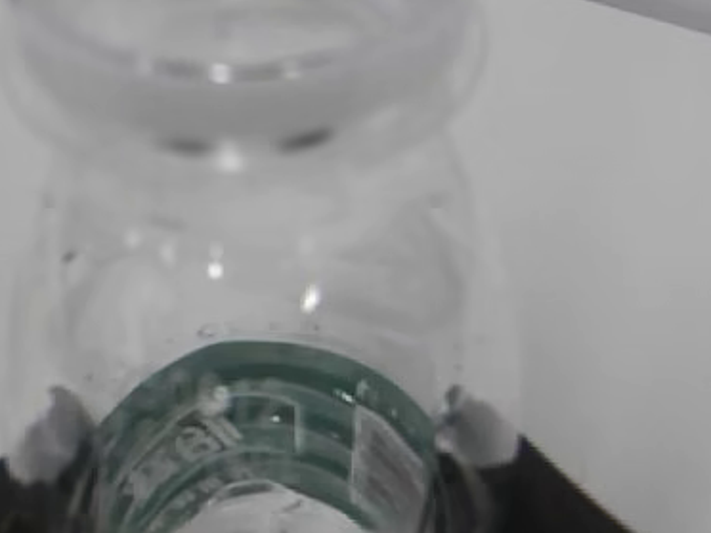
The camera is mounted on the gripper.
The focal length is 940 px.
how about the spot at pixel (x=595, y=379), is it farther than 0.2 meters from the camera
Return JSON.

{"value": true}

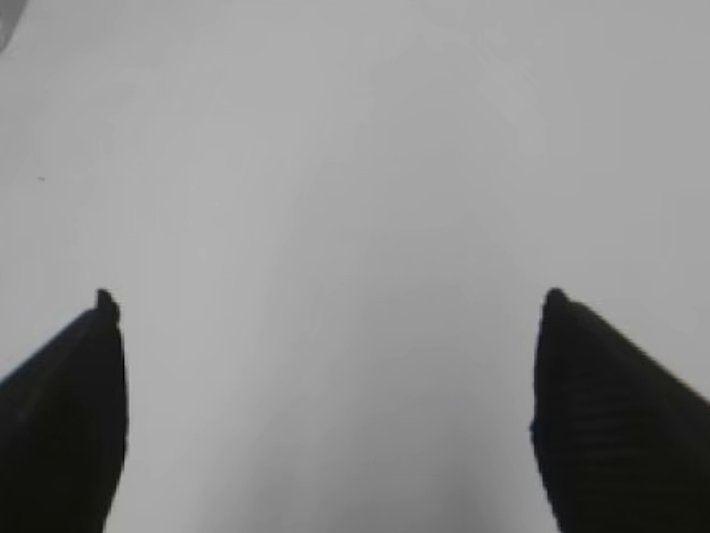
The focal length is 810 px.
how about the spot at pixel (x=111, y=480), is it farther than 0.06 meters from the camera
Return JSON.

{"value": true}

